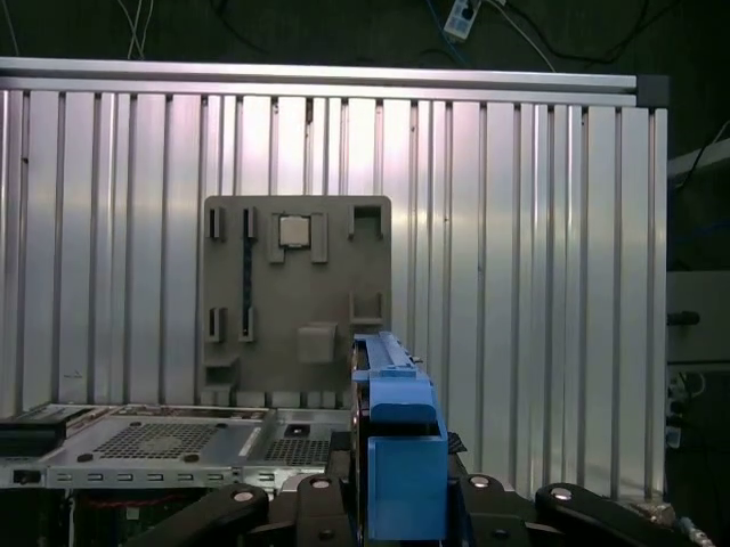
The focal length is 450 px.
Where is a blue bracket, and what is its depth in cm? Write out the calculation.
Pixel: (406, 460)
Endpoints: (369, 440), (446, 432)
Size in the image = √((446 - 369)² + (440 - 432)²) = 77 px
True size ≈ 2.1 cm
Distance from the camera = focal length × true size / size in the image = 450 × 2.1 / 77 = 12.3 cm
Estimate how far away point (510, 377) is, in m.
0.52
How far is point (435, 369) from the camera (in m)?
0.51
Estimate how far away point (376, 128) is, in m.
0.52
